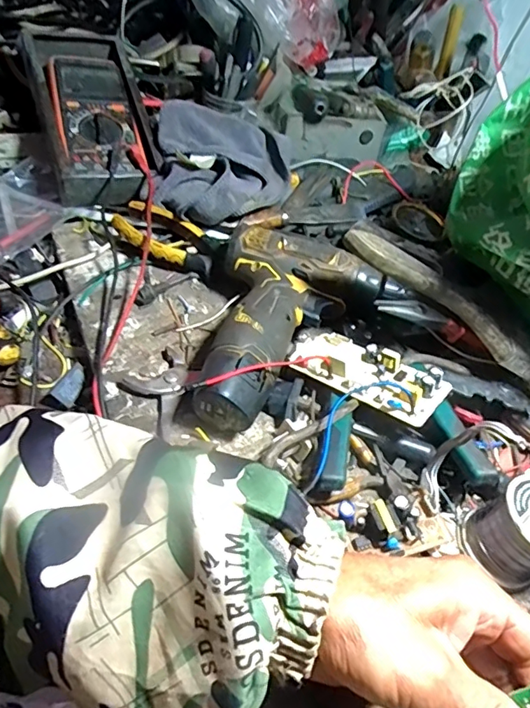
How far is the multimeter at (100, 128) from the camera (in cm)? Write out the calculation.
Opposite edges: (65, 32), (115, 206)
Physical size ≈ 18.9 cm
Apparent size = √((115 - 65)² + (206 - 32)²) = 181 px
Focal length ≈ 500 px
Distance = focal length × physical size / apparent size = 500 × 18.9 / 181 = 52.2 cm
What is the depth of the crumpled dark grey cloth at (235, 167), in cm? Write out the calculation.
Opposite edges: (157, 184), (289, 184)
Physical size ≈ 13.6 cm
Apparent size = 289 - 157 = 132 px
Distance = focal length × physical size / apparent size = 500 × 13.6 / 132 = 51.5 cm
